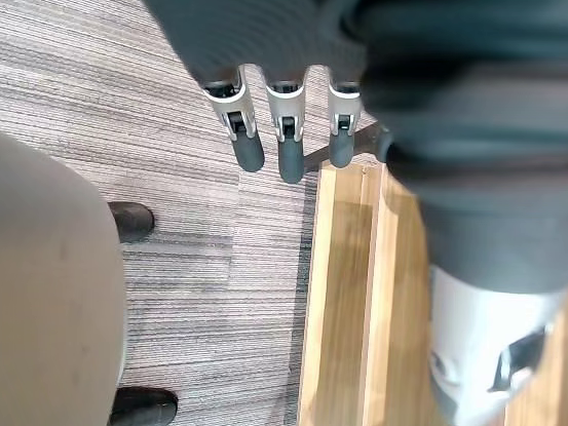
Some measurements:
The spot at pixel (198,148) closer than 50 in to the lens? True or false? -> True
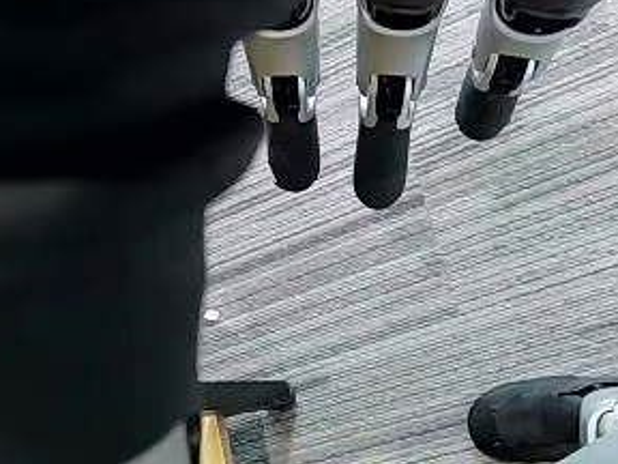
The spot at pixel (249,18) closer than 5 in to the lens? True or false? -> True
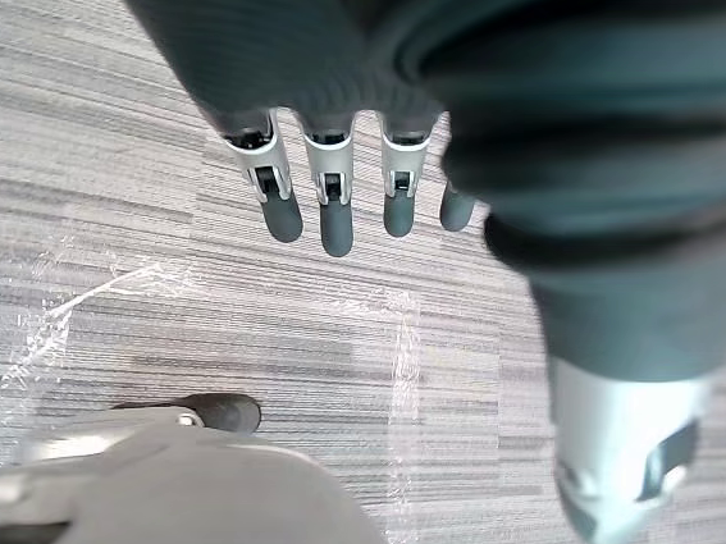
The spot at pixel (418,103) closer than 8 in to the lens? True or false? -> True
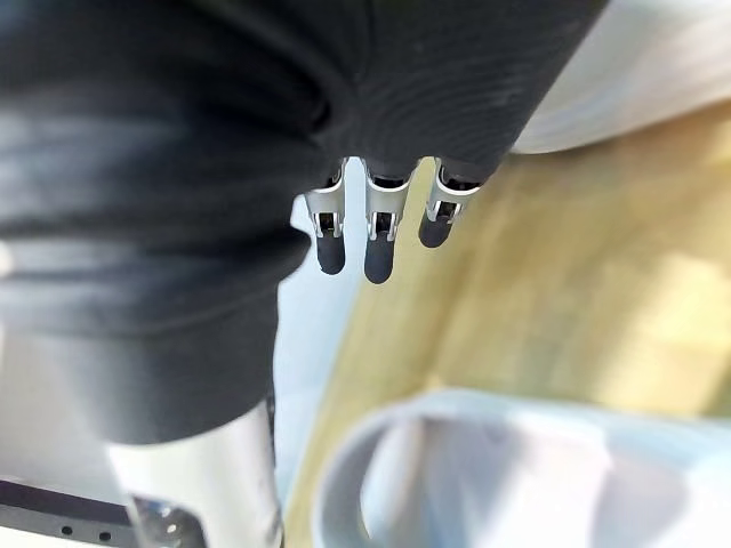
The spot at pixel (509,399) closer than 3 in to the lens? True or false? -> False
